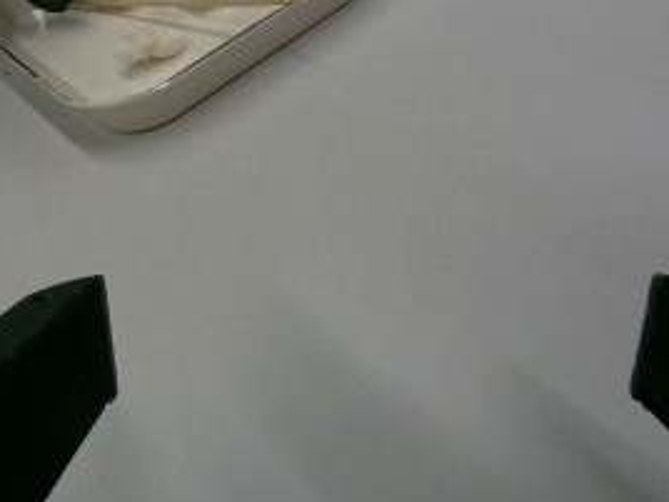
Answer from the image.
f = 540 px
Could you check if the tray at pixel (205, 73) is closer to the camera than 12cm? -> no
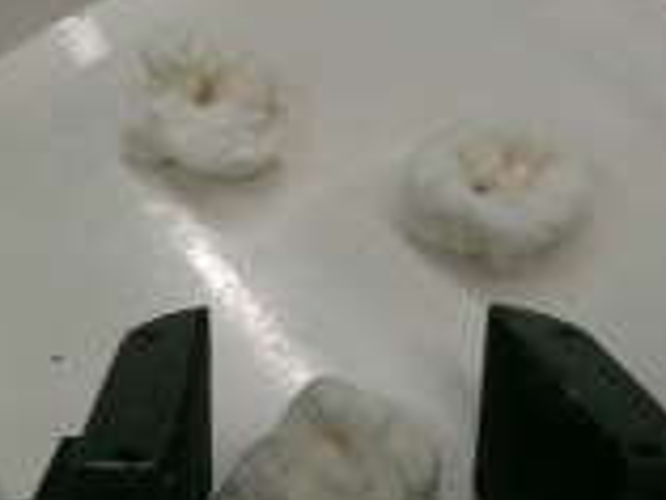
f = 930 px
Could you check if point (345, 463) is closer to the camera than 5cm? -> no
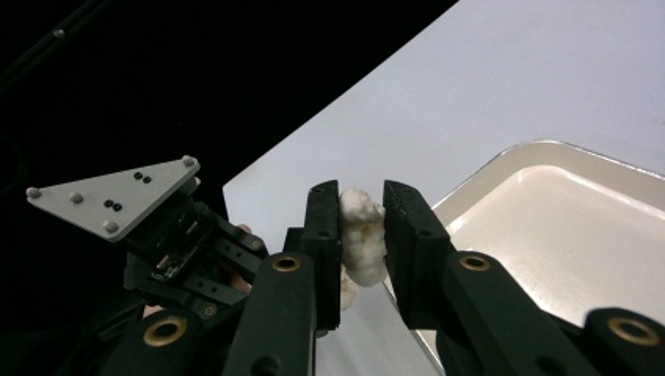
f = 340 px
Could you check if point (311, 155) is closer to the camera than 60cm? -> yes
